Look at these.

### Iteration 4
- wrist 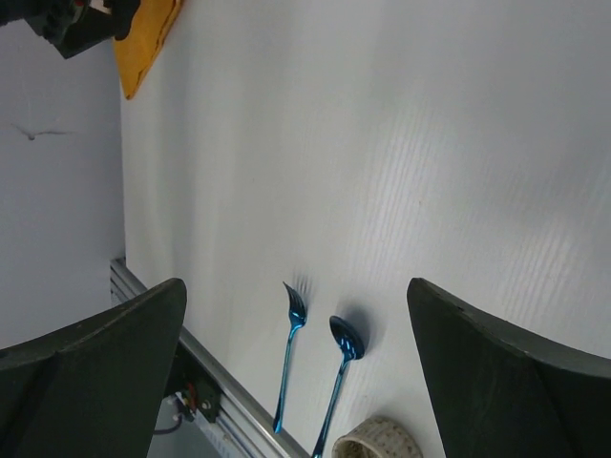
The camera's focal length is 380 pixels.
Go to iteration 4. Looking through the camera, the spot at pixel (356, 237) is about 30.7 centimeters away.

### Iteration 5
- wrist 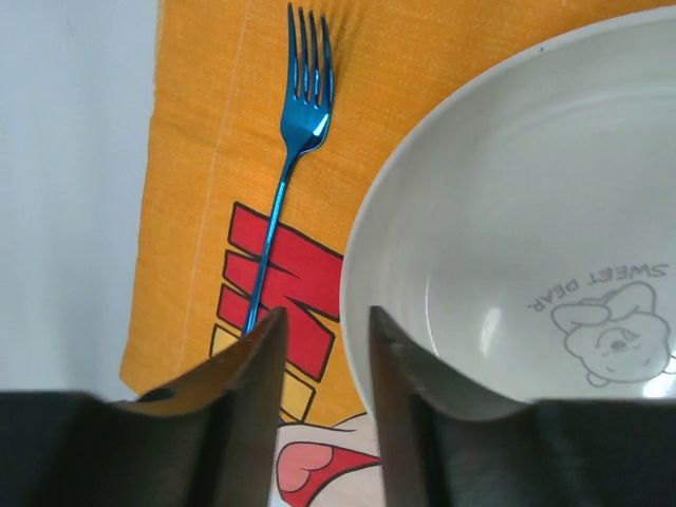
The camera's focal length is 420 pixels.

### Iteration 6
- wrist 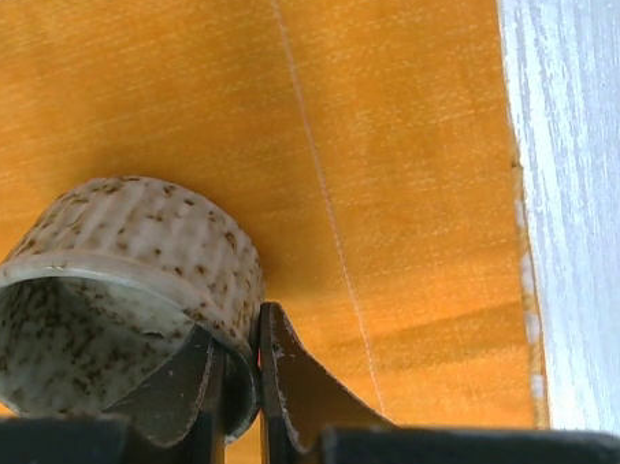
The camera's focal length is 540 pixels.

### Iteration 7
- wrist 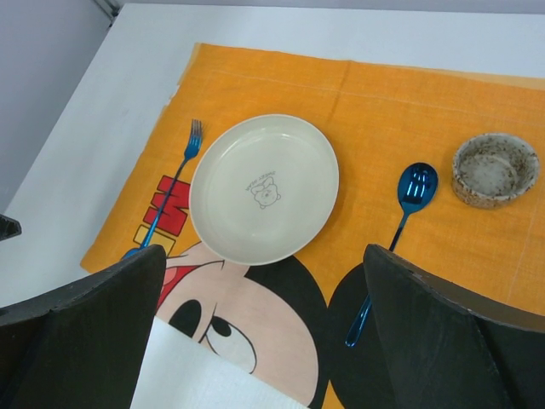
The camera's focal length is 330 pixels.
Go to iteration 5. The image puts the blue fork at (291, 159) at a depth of 19.0 centimeters.
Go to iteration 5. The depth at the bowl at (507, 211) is 15.2 centimeters.
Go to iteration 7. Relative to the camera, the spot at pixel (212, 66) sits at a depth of 54.5 centimeters.
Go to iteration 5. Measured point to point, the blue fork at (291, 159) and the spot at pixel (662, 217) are 14.2 centimeters apart.
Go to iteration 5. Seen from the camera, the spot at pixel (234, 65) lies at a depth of 18.9 centimeters.
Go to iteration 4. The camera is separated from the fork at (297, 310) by 37.2 centimeters.
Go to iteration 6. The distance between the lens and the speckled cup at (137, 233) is 11.5 centimeters.
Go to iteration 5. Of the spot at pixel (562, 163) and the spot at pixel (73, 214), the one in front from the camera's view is the spot at pixel (562, 163).
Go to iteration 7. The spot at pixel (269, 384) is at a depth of 35.8 centimeters.
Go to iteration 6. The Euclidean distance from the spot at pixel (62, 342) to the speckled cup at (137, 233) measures 5.3 centimeters.
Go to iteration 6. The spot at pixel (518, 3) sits 12.0 centimeters from the camera.
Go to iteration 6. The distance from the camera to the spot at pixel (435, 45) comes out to 12.4 centimeters.
